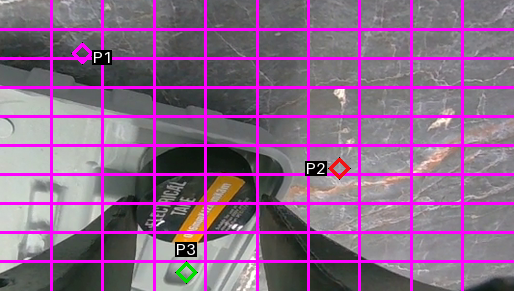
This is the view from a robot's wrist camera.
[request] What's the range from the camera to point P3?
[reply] 7.7 inches
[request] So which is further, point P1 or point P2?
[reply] Point P2
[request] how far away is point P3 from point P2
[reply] 3.4 inches
